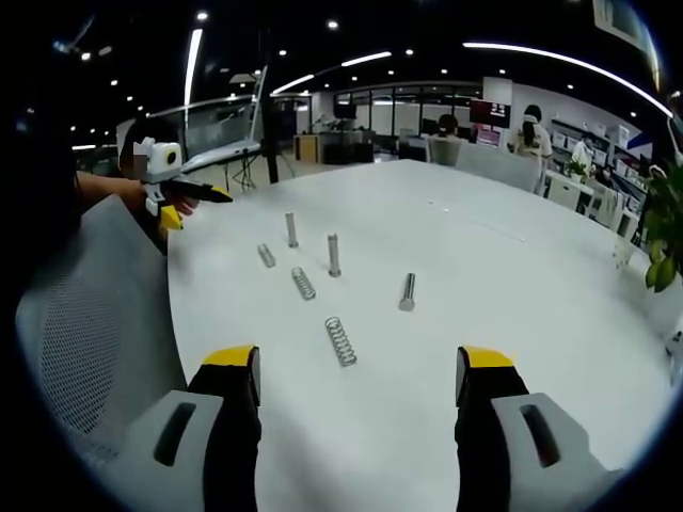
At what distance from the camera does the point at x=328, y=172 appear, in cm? Depth: 89.0 cm.
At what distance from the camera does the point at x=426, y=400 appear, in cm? Depth: 15.1 cm.
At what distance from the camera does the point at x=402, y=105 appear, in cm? Depth: 436.9 cm.
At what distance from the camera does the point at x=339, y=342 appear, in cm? Depth: 20.8 cm.
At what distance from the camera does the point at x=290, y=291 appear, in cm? Depth: 27.5 cm.
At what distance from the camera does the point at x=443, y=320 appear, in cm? Depth: 22.7 cm.
